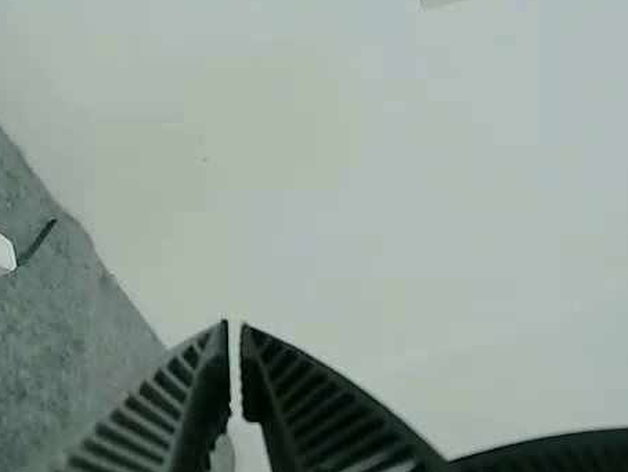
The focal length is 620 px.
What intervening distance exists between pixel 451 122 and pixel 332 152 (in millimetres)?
97

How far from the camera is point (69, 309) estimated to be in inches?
17.46

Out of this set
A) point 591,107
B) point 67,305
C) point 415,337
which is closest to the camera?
point 67,305

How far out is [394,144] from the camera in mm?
508

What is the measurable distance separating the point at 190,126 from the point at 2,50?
13.4cm

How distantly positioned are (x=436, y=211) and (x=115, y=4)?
310mm

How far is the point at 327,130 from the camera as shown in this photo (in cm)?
49.1

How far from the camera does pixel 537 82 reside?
1.610 feet

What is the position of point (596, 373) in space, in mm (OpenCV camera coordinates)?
(310, 150, 698)

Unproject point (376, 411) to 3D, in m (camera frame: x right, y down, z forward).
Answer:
(0.009, 0.026, 0.091)

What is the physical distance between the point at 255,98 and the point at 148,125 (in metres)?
0.08

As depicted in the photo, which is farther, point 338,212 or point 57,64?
point 338,212

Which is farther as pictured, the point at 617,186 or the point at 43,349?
the point at 617,186

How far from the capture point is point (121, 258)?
21.27 inches

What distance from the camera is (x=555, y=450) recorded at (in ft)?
0.39

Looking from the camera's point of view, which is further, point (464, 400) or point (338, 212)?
point (464, 400)

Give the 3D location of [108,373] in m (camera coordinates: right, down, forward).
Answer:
(-0.158, 0.105, 0.474)

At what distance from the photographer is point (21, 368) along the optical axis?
35.4cm

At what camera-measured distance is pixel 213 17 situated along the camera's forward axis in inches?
16.54

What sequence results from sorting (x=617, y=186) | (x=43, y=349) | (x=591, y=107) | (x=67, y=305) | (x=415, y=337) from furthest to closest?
(x=415, y=337)
(x=617, y=186)
(x=591, y=107)
(x=67, y=305)
(x=43, y=349)

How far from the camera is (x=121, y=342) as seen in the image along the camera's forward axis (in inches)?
20.46

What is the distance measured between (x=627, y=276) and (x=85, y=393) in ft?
1.72

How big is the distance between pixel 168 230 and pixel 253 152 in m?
0.10
